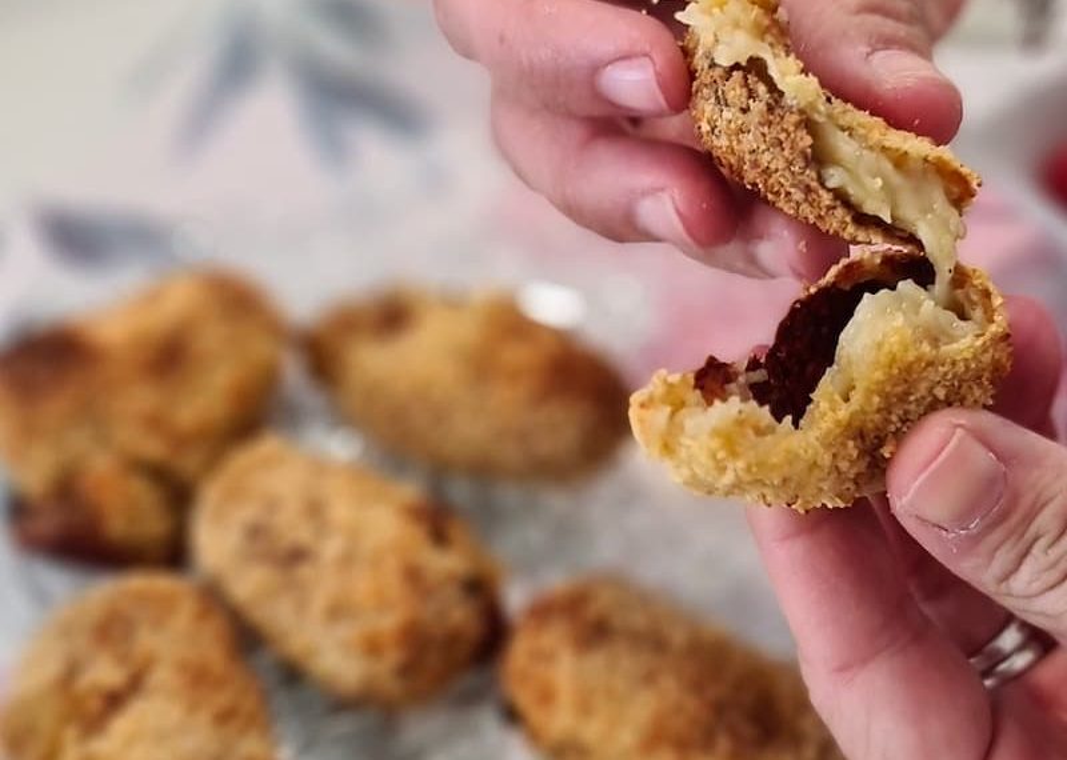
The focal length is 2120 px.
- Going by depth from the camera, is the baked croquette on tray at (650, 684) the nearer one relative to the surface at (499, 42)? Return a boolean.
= false
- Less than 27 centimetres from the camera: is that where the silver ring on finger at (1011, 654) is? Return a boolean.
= false
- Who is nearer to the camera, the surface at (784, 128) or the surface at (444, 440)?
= surface at (784, 128)
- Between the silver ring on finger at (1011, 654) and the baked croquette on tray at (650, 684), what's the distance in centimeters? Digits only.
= 6.8
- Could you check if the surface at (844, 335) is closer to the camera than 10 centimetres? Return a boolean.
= false
